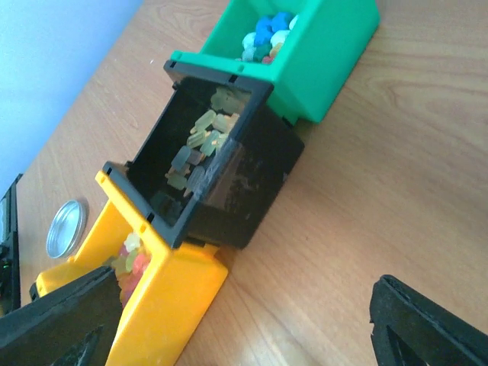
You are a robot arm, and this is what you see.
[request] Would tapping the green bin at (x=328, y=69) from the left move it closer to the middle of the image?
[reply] No.
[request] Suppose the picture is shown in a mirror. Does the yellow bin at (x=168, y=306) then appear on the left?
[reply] No.
